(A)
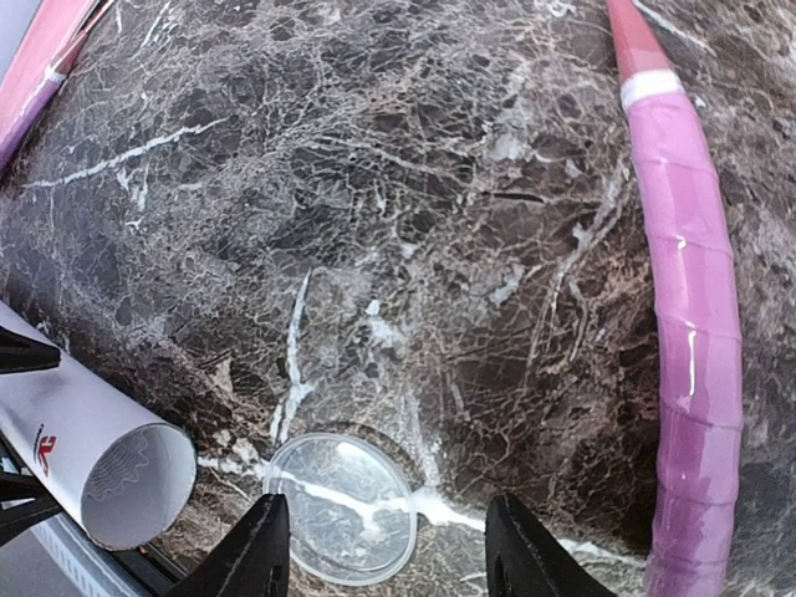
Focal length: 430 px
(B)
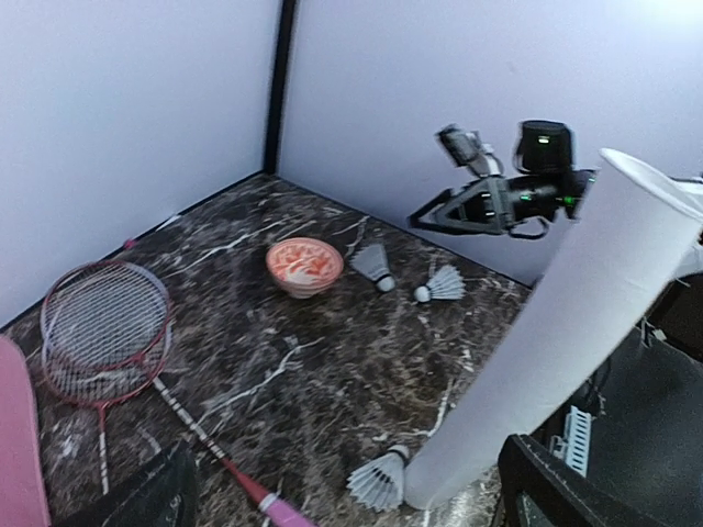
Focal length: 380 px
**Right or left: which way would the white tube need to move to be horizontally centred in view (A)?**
right

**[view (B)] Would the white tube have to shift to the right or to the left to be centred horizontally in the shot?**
left

